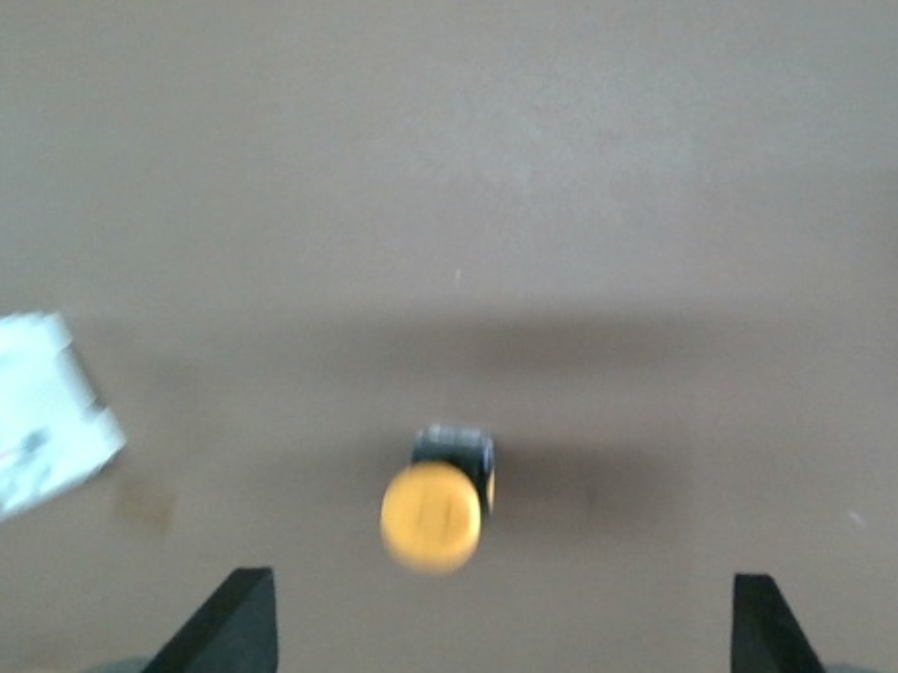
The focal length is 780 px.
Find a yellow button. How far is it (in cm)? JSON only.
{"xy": [430, 513], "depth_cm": 30.3}
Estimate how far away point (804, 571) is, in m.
0.389
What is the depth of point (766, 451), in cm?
38.3
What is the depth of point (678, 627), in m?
0.392
